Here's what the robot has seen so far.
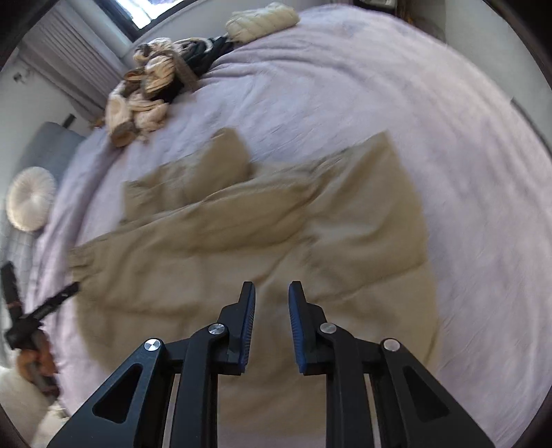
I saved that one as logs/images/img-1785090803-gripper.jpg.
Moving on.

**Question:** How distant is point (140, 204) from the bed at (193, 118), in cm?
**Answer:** About 28.6cm, straight-line.

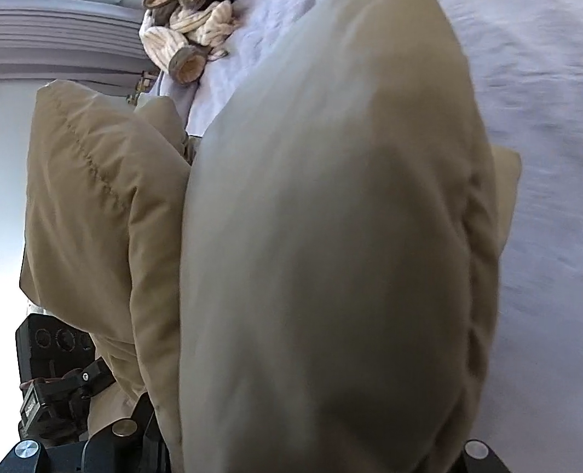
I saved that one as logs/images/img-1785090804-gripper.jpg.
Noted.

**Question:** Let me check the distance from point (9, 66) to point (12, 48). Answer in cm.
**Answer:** Around 17.6cm, point to point.

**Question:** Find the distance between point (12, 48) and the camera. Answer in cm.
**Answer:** Maybe 126.2cm.

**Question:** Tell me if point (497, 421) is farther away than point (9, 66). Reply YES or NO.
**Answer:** NO.

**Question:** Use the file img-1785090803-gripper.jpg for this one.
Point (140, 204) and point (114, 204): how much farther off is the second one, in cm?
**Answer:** Around 18.3cm, I think.

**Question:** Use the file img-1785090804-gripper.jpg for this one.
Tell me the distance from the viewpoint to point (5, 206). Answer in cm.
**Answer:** It's roughly 129.1cm from the lens.

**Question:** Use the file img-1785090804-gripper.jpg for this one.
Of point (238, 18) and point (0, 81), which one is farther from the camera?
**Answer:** Point (0, 81) is further away.

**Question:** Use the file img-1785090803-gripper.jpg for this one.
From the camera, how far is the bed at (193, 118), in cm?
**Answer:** It's about 43.6cm away.

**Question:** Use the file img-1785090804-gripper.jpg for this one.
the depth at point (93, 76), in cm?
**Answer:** Estimated at 176.4cm.

